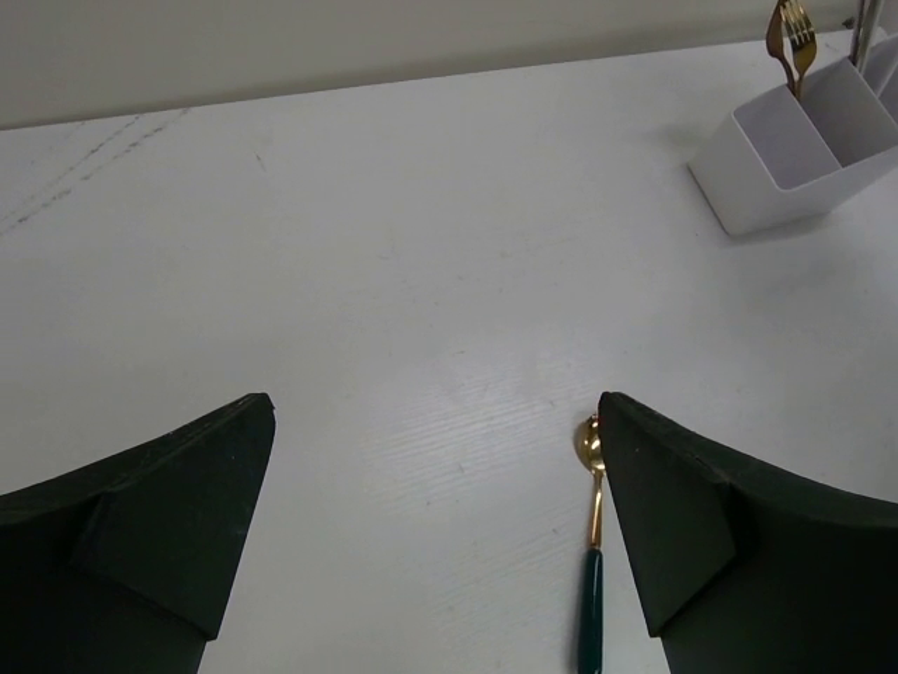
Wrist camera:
The left/right displacement of the green-handled spoon relative to the tool tip is 0.108 m to the right.
In the gripper's forward direction, the gap from the tips to the green-handled spoon measures 0.127 m.
